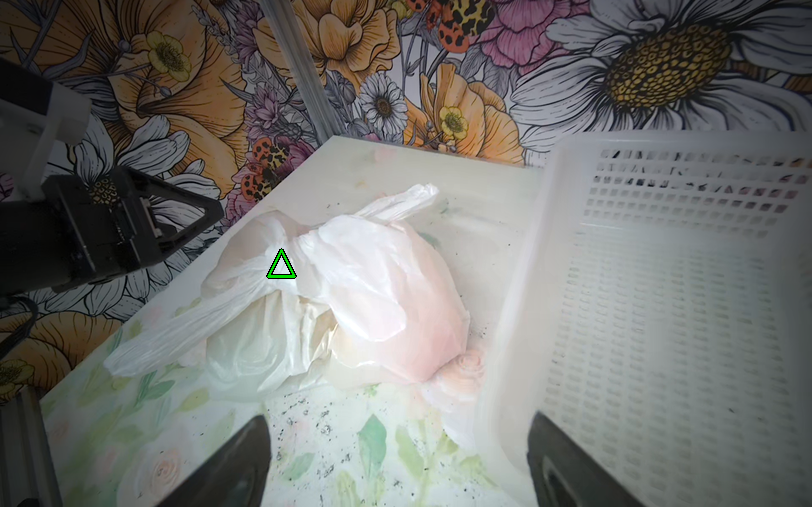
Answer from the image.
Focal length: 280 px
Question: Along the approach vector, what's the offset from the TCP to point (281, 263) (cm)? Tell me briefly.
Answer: Approximately 19.2 cm.

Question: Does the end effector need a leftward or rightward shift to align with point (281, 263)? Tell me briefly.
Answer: Hmm, left.

